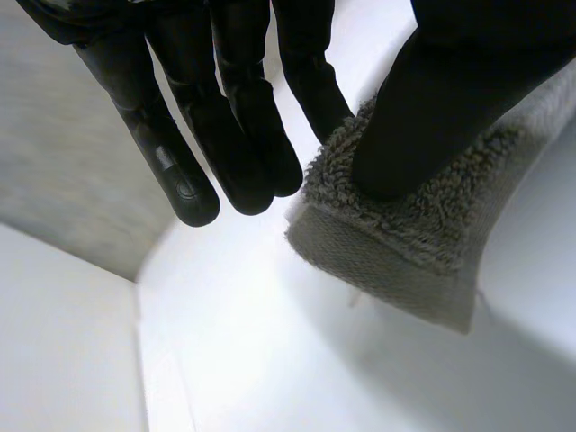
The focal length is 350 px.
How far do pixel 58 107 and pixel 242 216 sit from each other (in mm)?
381

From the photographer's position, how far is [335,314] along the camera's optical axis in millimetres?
309

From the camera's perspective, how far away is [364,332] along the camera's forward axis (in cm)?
27.9

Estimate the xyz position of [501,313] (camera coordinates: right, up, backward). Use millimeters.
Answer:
(134, -60, -221)

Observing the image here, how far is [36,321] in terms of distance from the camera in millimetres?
469

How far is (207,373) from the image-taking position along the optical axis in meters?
0.387

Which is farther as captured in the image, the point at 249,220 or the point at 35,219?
the point at 35,219

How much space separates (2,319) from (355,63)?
1.932ft

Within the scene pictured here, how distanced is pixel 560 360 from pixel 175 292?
49.8 centimetres

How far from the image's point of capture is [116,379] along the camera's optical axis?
464 mm

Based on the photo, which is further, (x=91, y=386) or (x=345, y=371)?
(x=91, y=386)

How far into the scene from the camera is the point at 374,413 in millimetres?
240

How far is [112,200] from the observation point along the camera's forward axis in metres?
0.687

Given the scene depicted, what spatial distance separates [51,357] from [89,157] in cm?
36.2

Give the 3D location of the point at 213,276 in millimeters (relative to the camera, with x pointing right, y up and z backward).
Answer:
(-106, -81, -498)

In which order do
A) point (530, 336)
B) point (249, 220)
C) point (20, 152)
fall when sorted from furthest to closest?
1. point (20, 152)
2. point (249, 220)
3. point (530, 336)

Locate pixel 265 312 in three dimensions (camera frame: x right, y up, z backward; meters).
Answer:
(-0.024, -0.099, -0.374)

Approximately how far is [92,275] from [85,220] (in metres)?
0.110

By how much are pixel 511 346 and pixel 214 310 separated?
0.331 metres

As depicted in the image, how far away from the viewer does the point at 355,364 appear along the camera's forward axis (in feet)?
0.885

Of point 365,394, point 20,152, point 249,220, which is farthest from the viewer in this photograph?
point 20,152

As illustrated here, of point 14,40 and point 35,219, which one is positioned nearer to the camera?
point 14,40

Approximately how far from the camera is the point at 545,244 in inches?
8.79
